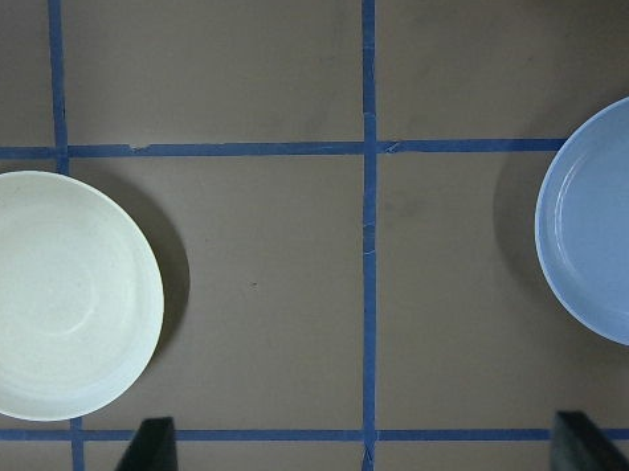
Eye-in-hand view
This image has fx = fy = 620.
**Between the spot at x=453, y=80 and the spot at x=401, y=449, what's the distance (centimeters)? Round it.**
Roughly 31 cm

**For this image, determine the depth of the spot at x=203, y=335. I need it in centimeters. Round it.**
Roughly 51 cm

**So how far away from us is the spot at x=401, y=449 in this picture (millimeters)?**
Roughly 525 mm

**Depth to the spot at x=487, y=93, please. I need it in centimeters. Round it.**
Roughly 48 cm

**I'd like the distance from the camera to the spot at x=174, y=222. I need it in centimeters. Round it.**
Roughly 50 cm

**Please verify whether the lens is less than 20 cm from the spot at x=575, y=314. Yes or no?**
No

